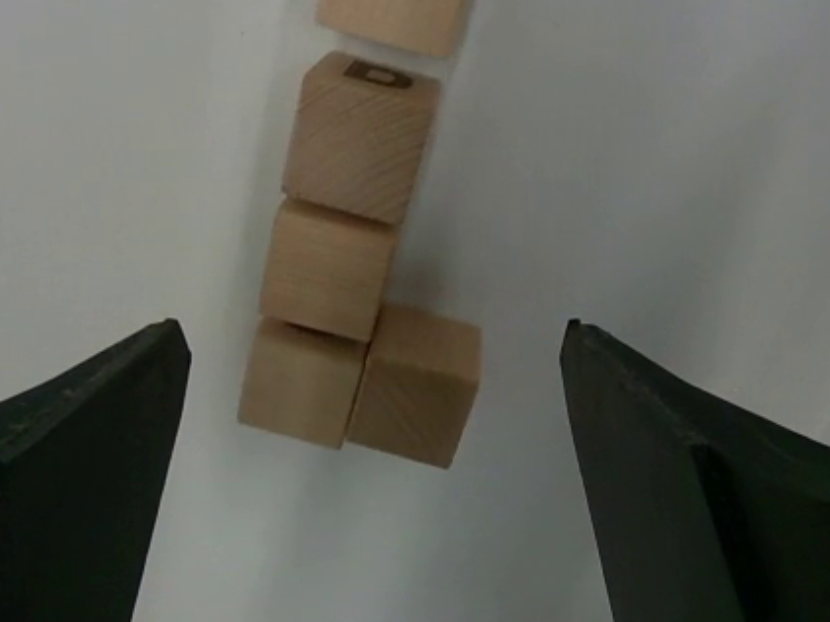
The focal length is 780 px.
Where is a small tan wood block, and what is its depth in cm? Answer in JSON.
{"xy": [303, 378], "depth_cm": 20.0}
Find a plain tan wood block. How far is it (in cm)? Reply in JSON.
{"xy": [329, 259], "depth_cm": 18.6}
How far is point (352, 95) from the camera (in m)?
0.171
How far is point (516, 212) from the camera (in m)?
0.207
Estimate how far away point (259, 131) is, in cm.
20.5
